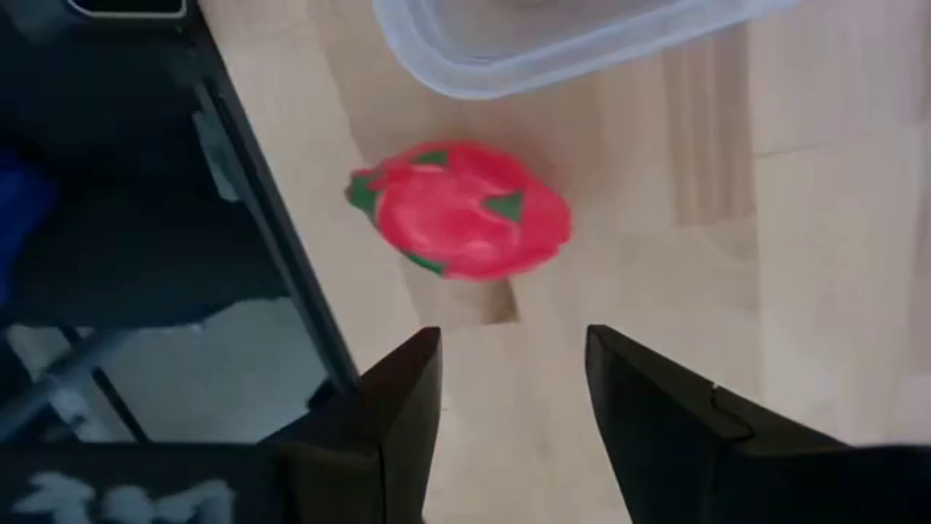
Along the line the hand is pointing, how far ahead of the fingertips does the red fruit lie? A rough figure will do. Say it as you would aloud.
forty-seven millimetres
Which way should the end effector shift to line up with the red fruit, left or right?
left
